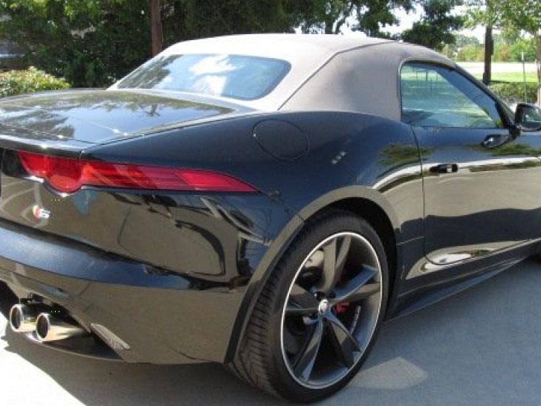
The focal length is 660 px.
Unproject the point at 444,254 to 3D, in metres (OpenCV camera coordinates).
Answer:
(0.88, 0.26, 3.31)

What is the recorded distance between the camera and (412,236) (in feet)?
9.98

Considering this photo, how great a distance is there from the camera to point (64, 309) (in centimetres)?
238

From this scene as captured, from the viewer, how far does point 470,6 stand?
18554 mm

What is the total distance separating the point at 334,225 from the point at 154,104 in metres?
0.94

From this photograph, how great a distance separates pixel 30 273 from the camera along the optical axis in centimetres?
231

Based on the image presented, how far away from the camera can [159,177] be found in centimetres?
222

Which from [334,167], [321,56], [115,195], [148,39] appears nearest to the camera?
[115,195]

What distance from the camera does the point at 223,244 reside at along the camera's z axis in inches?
90.2

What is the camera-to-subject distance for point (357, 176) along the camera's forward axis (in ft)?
8.86

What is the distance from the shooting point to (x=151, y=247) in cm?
223

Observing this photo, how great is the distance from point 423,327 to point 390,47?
4.94ft

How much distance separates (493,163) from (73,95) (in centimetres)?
216

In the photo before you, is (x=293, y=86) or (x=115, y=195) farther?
(x=293, y=86)

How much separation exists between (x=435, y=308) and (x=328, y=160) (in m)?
1.66

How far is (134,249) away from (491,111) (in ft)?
7.96

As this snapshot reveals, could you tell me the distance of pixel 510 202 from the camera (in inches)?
146

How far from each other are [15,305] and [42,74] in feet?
27.8

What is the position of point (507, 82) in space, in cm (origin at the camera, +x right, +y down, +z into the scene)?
(737, -372, 2057)

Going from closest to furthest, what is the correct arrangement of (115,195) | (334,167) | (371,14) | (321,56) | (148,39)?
1. (115,195)
2. (334,167)
3. (321,56)
4. (148,39)
5. (371,14)

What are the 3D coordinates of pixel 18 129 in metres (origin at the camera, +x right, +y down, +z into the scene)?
(-0.93, -0.27, 2.49)

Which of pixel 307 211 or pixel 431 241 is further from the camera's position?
pixel 431 241
